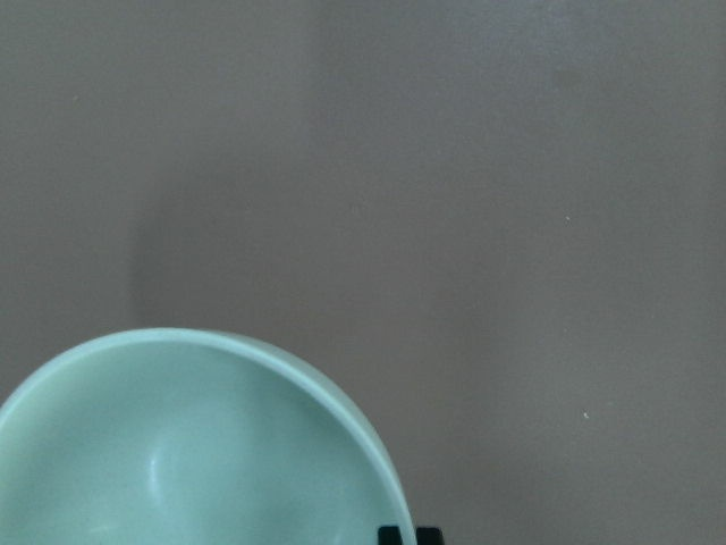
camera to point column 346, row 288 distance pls 0.257 m
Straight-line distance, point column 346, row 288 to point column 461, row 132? 0.092 m
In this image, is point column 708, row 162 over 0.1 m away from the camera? yes
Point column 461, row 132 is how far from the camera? 0.244 m
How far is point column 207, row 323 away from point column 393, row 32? 0.170 m
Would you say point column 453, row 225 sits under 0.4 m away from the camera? yes
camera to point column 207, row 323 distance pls 0.271 m
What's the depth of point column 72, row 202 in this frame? 0.279 m
